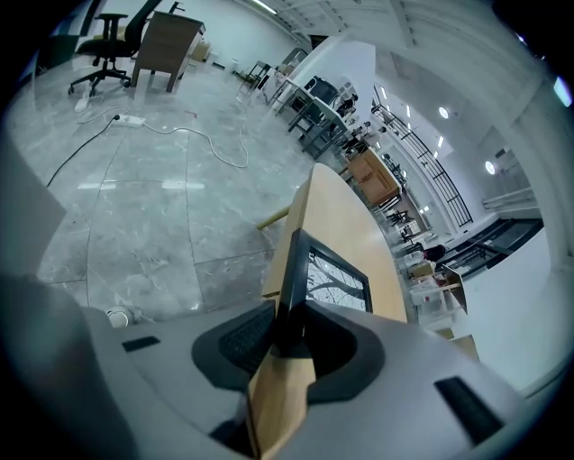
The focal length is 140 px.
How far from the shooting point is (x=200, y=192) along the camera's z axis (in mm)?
599

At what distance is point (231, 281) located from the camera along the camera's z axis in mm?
508

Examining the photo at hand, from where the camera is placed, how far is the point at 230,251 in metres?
0.567

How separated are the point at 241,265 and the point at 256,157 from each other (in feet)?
3.030

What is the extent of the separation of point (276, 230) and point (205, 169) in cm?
55.0

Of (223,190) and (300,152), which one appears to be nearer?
(223,190)

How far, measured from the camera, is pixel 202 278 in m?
0.446

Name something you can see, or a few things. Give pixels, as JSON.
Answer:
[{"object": "office chair", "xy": [108, 40]}, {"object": "tabletop", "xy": [345, 220]}]

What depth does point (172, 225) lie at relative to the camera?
45.4 cm

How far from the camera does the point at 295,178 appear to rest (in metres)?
1.331

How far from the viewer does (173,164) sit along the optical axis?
1.820 ft

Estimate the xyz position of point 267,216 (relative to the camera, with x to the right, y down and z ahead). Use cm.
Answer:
(-12.0, -8.5, 81.3)

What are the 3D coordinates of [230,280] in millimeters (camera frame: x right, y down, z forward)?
(-230, 205, 507)

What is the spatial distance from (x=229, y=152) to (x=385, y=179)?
5.013 feet

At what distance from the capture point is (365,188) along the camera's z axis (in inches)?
54.81

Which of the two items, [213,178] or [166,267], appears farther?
[213,178]

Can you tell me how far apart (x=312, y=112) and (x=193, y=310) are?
12.532 ft

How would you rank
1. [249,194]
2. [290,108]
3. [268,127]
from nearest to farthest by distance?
1. [249,194]
2. [268,127]
3. [290,108]
